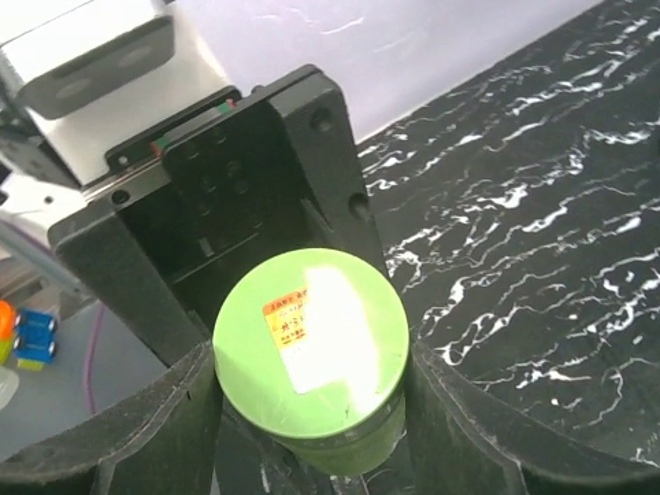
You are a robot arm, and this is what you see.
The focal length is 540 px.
Is the spot at pixel 438,377 or the spot at pixel 244,92 the nearer one?
A) the spot at pixel 438,377 B) the spot at pixel 244,92
A
From this vantage point, how far off is the spot at pixel 121,218?
A) 232 mm B) 159 mm C) 337 mm
B
Identify whichever of the spot at pixel 511,13 and the spot at pixel 63,460 lies farther from the camera.
A) the spot at pixel 511,13 B) the spot at pixel 63,460
A
